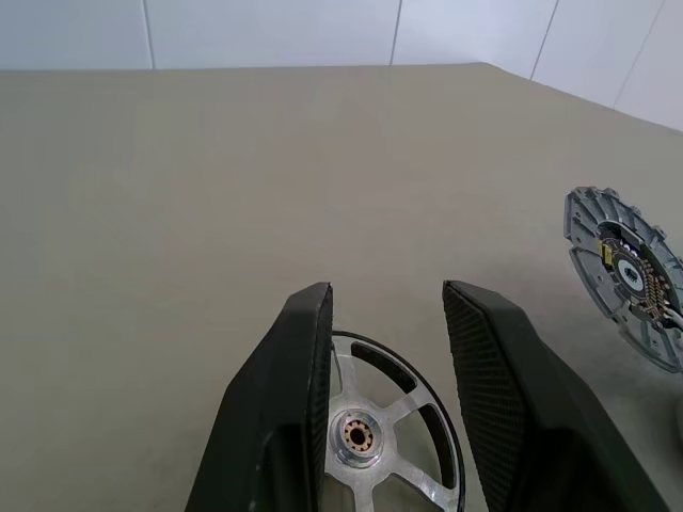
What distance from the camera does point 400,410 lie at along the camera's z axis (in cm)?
13.6

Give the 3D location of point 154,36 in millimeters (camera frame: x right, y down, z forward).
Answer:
(-245, -289, 529)

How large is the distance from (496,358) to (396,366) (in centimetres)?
8.1

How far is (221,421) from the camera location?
63mm

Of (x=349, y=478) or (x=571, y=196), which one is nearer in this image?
(x=349, y=478)

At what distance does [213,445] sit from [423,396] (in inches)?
3.75

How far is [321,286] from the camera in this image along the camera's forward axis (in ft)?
0.32

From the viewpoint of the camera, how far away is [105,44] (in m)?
0.51

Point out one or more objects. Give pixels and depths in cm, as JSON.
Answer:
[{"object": "rotor", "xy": [378, 443], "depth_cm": 12.5}]

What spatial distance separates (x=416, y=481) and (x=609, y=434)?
7.6 centimetres

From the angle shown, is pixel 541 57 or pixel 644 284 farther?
pixel 541 57

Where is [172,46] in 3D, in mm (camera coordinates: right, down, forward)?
(-227, -284, 544)

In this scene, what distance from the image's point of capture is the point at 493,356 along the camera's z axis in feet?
0.23

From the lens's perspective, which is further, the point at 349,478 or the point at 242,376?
the point at 349,478

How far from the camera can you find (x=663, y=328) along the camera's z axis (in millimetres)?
168

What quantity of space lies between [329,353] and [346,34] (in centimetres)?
65.4

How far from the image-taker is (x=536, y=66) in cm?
80.0

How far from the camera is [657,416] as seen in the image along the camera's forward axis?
0.618 ft
